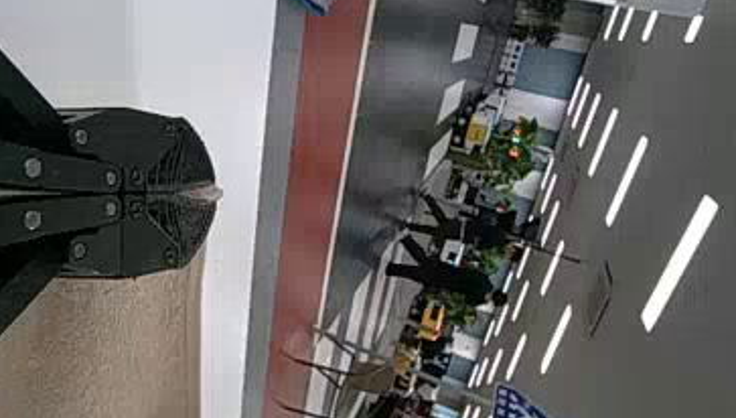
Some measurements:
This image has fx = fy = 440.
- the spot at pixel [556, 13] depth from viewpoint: 472.0 in
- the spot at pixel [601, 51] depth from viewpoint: 429.1 in
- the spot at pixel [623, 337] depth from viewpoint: 174.1 in
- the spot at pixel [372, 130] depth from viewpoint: 144.0 in
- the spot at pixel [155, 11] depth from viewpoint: 11.6 in
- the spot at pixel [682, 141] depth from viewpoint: 176.3 in
